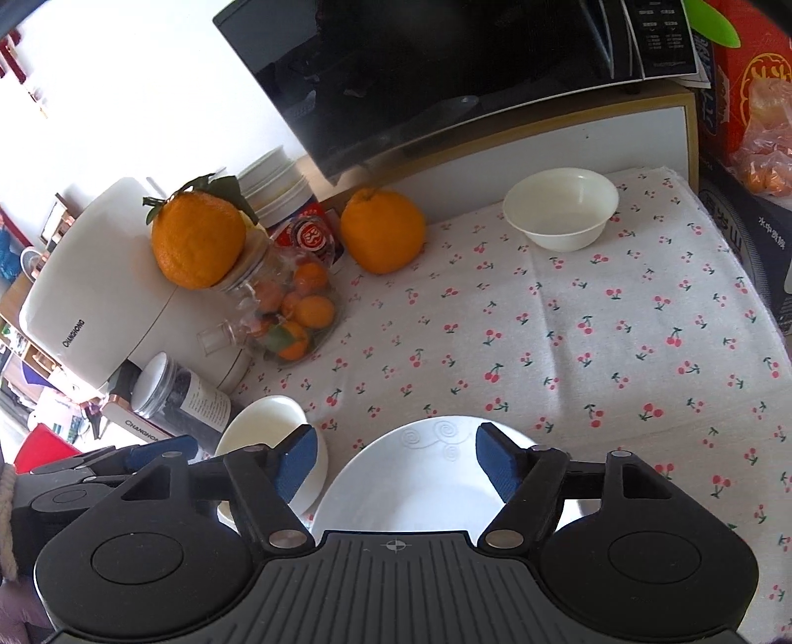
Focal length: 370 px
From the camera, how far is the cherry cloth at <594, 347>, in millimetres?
255 millimetres
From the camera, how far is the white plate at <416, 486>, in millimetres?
245 millimetres
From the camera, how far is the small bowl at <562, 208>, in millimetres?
343 millimetres
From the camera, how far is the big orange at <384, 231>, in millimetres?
373 millimetres
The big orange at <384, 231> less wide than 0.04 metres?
No
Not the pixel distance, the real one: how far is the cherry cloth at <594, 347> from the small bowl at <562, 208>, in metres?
0.170 metres
